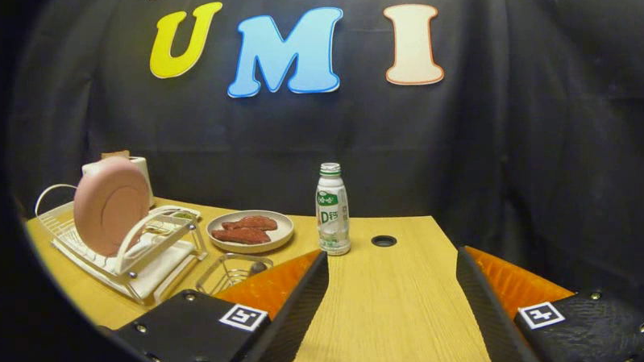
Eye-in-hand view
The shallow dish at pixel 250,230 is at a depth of 587mm.
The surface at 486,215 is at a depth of 693mm.
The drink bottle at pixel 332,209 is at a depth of 473mm.
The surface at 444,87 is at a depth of 618mm.
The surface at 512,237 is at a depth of 622mm.
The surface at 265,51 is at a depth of 690mm.
